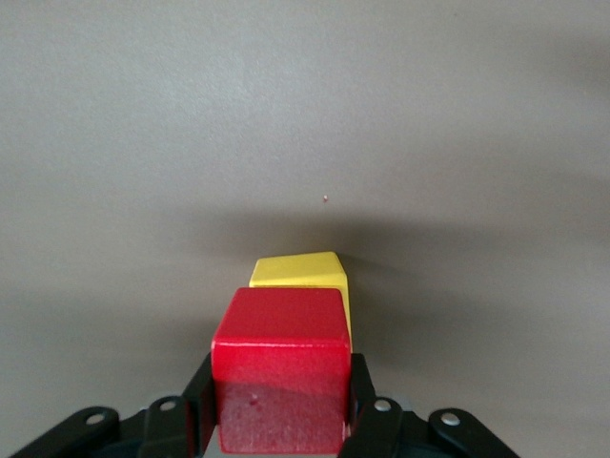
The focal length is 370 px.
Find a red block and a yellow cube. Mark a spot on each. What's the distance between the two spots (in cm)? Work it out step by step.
Red block: pixel (280, 343), depth ≈ 13.4 cm
Yellow cube: pixel (312, 269), depth ≈ 20.5 cm
Gap in the image plane ≈ 2.3 cm
Depth gap = 20.5 - 13.4 = 7.1 cm
Straight-line distance = sqrt(gap in the image plane^2 + depth gap^2) = sqrt(2.3^2 + 7.1^2) = 7.5 cm
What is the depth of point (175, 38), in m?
0.204
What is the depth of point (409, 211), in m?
0.231
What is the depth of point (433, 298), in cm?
24.4
